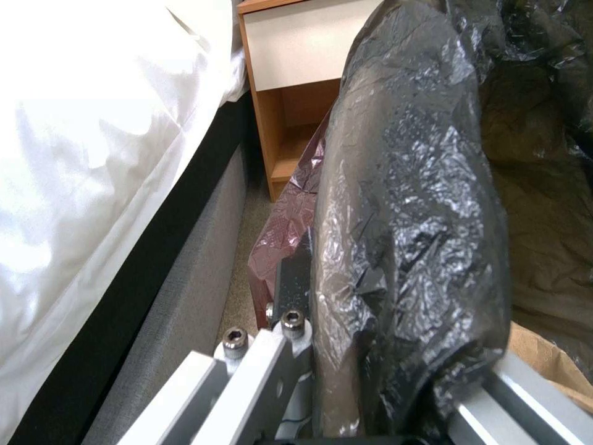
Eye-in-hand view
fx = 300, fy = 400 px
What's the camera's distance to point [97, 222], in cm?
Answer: Roughly 32.7 cm.
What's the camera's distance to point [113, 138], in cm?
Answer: Roughly 34.3 cm.
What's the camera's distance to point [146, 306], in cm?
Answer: Roughly 43.9 cm.
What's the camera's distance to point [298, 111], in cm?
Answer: Roughly 108.7 cm.
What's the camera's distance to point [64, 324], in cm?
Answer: Roughly 30.0 cm.
